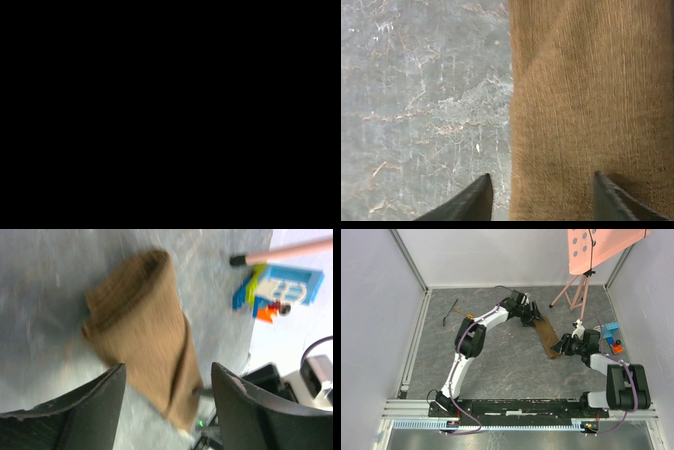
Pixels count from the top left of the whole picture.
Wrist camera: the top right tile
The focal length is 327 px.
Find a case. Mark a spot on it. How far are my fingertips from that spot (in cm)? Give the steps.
Where the fingertips would meet: pixel (541, 181), depth: about 15.0 cm
Case: pixel (589, 76), depth: about 14.6 cm
Ahead = object depth - fingertip depth = 14.6 - 15.0 = -0.4 cm
Right of the fingertips: about 2.1 cm
Down from the fingertips: about -4.7 cm
Total distance = sqrt(ahead^2 + right^2 + down^2) = sqrt((-0.4)^2 + 2.1^2 + (-4.7)^2) = 5.2 cm
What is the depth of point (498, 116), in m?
0.220
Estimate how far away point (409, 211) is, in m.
0.295
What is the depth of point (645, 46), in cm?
13.4
